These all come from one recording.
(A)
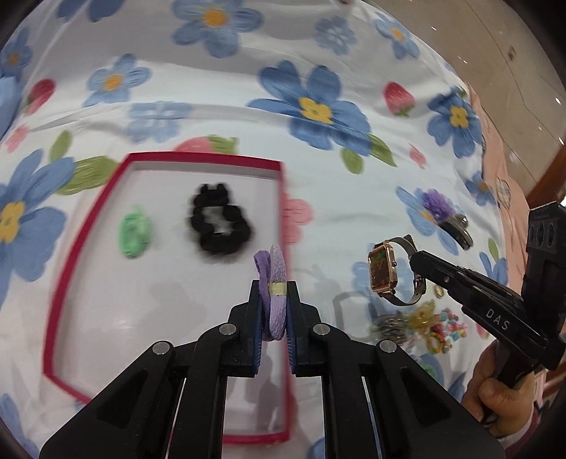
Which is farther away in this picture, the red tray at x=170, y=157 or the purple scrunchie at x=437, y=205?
purple scrunchie

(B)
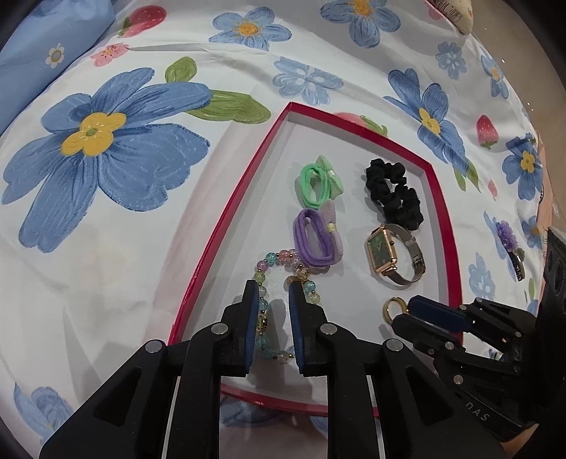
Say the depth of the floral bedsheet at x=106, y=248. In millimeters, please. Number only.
119

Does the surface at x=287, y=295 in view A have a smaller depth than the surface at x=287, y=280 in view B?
yes

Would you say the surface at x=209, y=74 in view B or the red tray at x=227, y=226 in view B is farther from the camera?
surface at x=209, y=74 in view B

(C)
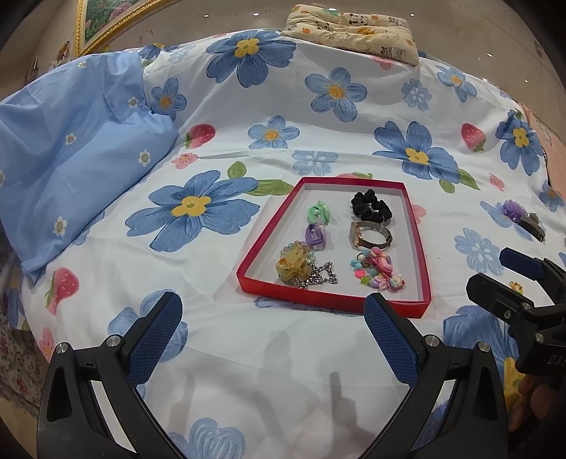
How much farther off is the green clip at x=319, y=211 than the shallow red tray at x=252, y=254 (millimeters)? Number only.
83

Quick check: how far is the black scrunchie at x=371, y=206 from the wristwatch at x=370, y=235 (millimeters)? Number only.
73

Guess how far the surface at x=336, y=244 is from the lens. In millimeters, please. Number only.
297

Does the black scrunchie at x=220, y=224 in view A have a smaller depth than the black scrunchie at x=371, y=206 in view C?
yes

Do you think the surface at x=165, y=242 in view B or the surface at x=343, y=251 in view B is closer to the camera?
surface at x=165, y=242 in view B

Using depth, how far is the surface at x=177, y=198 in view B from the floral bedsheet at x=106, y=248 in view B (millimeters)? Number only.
67

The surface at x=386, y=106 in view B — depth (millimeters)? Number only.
292

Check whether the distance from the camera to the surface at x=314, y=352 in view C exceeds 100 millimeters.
yes

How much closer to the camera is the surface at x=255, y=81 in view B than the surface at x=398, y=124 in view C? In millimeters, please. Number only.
255

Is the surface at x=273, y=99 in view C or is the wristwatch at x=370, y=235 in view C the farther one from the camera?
surface at x=273, y=99 in view C

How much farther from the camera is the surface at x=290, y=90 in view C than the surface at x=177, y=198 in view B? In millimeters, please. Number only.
368

